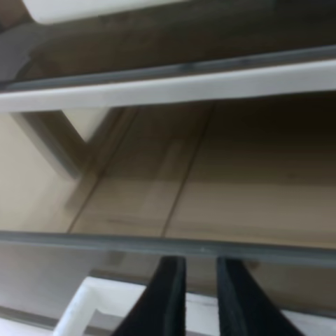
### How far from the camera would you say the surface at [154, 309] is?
~8.8 cm

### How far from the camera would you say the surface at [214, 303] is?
~13.0 cm

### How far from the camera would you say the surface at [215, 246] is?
~11.5 cm

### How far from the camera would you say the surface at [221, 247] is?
~11.4 cm

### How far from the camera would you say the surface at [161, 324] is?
~8.2 cm

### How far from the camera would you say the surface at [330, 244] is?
~19.6 cm

